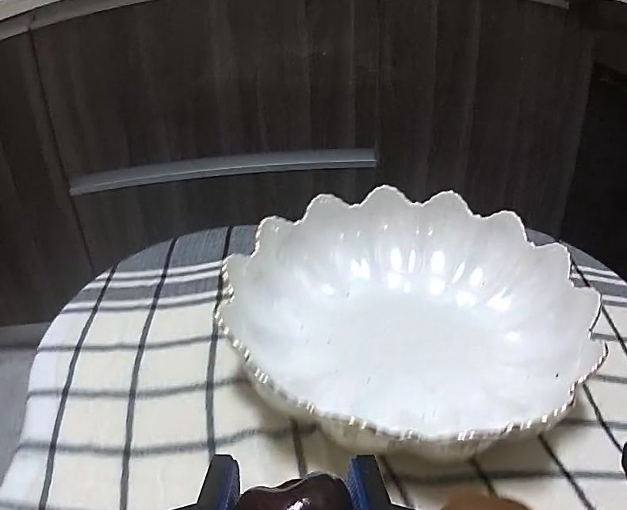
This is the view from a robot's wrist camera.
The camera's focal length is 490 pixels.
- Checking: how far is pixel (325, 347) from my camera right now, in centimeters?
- It's about 37.7 centimeters away.
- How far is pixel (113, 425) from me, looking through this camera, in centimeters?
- The camera is 31.9 centimeters from pixel (113, 425).
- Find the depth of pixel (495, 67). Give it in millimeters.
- Looks like 807 millimeters.
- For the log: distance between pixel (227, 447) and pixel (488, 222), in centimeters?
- Best guess: 30.3 centimeters.
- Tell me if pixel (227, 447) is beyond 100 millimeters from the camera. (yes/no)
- Yes
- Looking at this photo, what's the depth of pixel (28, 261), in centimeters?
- Its depth is about 94.6 centimeters.
